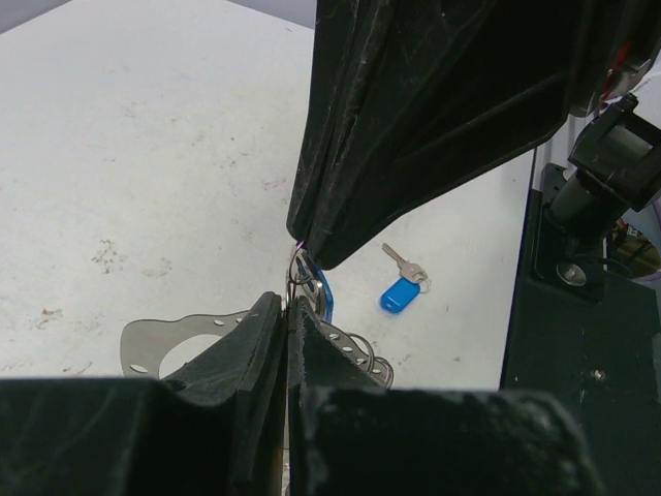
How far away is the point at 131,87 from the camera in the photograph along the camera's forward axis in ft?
1.771

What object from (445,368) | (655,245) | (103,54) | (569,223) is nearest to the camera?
(445,368)

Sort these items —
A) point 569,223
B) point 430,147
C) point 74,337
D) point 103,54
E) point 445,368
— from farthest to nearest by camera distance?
1. point 103,54
2. point 569,223
3. point 445,368
4. point 74,337
5. point 430,147

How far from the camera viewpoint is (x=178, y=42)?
623mm

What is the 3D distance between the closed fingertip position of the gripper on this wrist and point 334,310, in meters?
0.245

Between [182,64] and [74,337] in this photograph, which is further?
[182,64]

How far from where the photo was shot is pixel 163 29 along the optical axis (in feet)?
2.092

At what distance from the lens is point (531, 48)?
0.348 feet

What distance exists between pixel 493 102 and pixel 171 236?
350 millimetres

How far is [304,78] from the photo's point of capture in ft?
2.031

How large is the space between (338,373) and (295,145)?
0.467 meters

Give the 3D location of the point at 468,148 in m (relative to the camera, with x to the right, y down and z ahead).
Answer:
(0.037, -0.027, 0.123)

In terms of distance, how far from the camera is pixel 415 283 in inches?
16.78

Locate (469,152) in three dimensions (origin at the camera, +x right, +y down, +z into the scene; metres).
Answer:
(0.038, -0.026, 0.125)

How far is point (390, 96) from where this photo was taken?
3.80 inches

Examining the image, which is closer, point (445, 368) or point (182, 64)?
point (445, 368)

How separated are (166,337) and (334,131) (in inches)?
11.31

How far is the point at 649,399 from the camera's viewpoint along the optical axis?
1.291 feet

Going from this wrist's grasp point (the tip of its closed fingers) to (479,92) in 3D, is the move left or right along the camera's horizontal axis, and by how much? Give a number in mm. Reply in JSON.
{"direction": "right", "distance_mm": 51}

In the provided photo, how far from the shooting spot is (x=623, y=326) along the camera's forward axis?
1.440 ft

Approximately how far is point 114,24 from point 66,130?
24.9cm

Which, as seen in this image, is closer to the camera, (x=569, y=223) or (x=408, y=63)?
(x=408, y=63)

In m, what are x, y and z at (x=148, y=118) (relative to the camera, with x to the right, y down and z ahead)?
(-0.212, -0.151, 0.508)

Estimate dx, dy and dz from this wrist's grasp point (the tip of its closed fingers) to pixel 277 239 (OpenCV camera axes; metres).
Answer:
(-0.037, -0.027, 0.280)

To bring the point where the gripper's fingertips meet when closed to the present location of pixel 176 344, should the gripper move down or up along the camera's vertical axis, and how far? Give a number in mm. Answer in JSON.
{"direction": "down", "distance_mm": 57}

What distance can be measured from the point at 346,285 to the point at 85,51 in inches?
18.79
